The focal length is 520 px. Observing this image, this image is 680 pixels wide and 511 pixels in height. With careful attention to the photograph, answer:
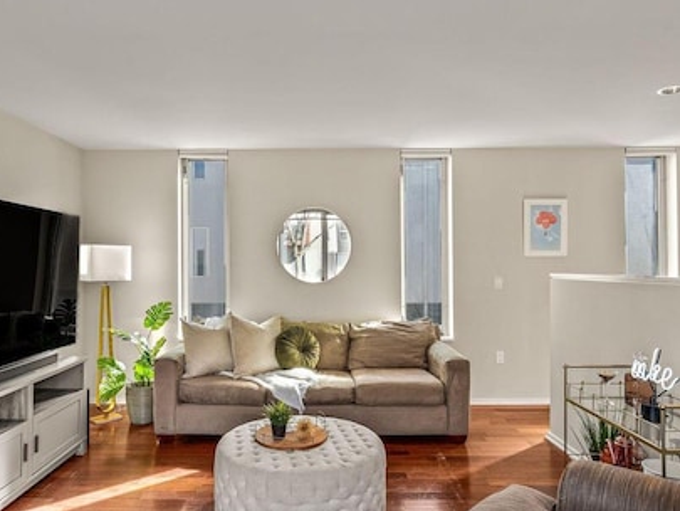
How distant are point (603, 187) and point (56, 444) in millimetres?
5024

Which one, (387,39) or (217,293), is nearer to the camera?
(387,39)

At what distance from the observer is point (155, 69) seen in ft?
9.40

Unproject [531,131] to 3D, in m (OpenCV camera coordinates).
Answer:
(1.57, -1.02, 4.44)

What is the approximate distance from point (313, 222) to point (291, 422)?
230 centimetres

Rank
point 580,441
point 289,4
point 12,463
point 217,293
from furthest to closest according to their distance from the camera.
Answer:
point 217,293
point 580,441
point 12,463
point 289,4

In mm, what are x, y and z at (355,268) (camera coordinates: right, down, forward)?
(133, 120, 4956)

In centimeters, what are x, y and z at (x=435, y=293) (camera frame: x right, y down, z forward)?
(90, 36, 506)

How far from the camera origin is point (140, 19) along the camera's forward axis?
227cm

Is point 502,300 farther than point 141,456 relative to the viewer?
Yes

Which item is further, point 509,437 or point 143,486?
point 509,437

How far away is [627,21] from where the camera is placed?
7.96 ft

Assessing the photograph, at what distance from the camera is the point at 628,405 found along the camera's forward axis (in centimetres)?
273

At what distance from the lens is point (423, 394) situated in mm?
3888

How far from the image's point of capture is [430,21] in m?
2.36

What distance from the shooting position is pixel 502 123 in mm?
4159

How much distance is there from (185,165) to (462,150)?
264 centimetres

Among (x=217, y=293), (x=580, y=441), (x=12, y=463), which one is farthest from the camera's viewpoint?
(x=217, y=293)

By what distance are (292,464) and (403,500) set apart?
0.85 m

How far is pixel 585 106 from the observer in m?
3.76

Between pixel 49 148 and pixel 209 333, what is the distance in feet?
6.63

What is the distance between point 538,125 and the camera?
423 cm

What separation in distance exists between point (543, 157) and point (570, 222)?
0.67 metres
